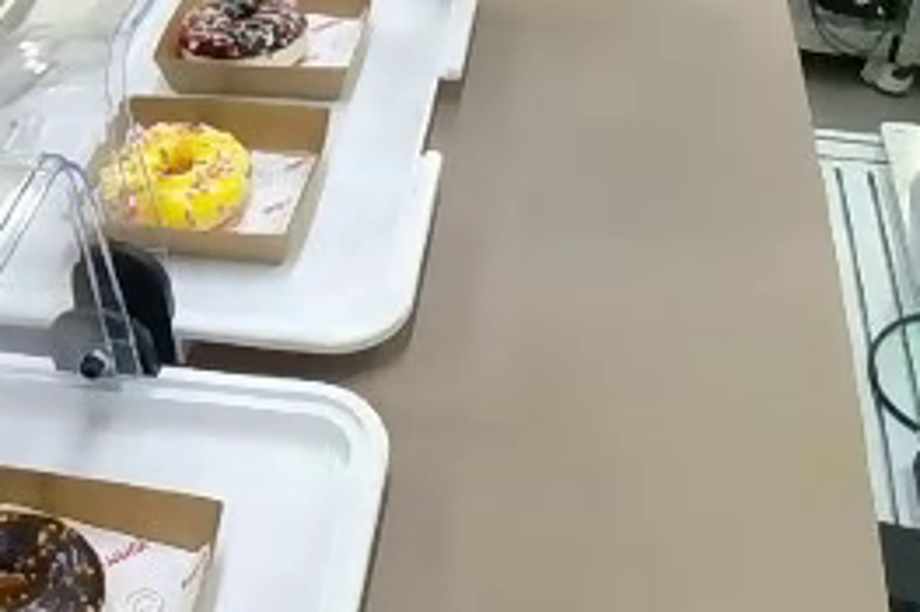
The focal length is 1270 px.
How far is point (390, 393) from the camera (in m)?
0.677
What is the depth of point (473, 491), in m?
0.628
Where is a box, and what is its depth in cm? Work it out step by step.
Pixel: (330, 1)
Endpoints: (163, 31), (365, 41)
Span in pixels = √((365 - 163)² + (41 - 31)²) = 202 px
Actual span ≈ 15.0 cm
Distance = focal length · actual span / span in pixels = 1270 · 15.0 / 202 = 94.3 cm
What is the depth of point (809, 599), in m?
0.584
